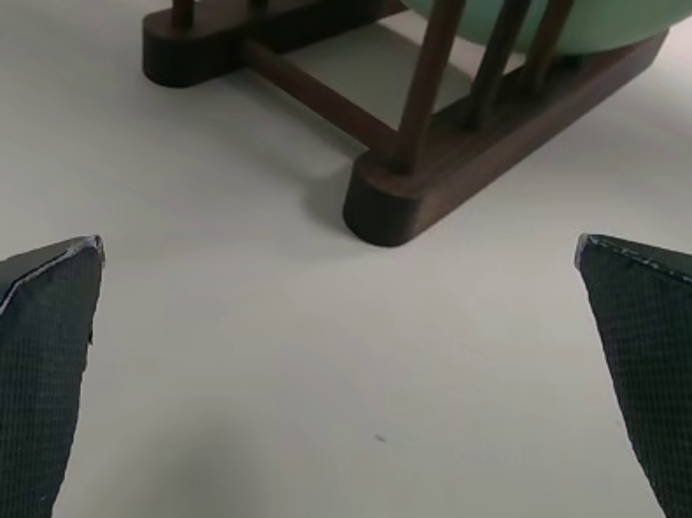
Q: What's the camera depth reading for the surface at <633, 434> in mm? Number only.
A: 96
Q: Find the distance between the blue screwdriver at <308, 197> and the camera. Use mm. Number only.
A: not in view
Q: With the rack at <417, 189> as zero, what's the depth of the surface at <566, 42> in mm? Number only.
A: 57
